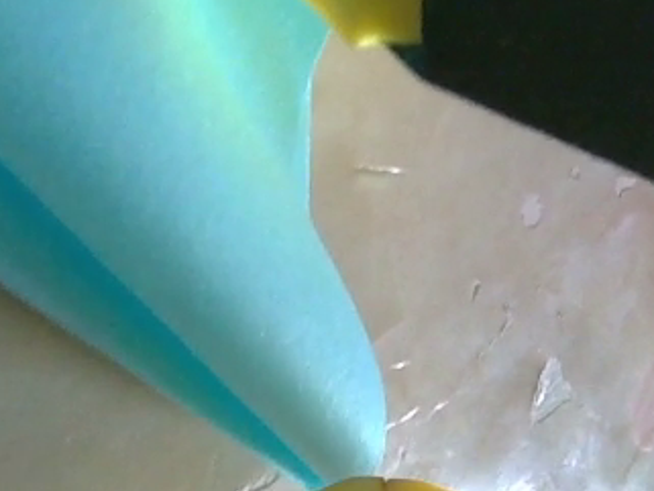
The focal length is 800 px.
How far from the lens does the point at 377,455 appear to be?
0.376ft

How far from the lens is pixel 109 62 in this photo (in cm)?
7.1

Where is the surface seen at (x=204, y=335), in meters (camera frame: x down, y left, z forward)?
(0.009, 0.013, 0.086)

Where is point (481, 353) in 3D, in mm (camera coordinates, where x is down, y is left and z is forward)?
(19, -27, 139)

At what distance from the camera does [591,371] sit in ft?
0.583

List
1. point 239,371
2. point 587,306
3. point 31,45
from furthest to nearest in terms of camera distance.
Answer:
1. point 587,306
2. point 239,371
3. point 31,45

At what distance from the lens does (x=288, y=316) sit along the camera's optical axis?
0.305 feet

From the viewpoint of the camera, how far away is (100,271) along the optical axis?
3.05 inches

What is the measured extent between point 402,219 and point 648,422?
0.136m

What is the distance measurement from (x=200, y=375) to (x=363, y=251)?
0.031m

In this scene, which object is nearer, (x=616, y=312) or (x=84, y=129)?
(x=84, y=129)

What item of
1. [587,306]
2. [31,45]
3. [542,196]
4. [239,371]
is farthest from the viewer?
[587,306]

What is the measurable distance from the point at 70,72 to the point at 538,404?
0.122 metres

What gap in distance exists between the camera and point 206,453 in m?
0.096

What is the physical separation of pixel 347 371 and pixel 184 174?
0.038m

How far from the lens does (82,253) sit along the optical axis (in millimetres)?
76

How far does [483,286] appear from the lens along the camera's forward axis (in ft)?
0.444

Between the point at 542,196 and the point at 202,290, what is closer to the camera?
the point at 202,290

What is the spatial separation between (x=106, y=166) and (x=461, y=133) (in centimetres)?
6.4

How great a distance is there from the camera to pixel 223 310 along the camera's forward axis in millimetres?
86

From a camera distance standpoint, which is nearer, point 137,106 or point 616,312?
point 137,106

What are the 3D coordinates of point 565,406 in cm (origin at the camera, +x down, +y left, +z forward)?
(3.5, -5.1, 17.1)

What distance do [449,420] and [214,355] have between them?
0.197 feet
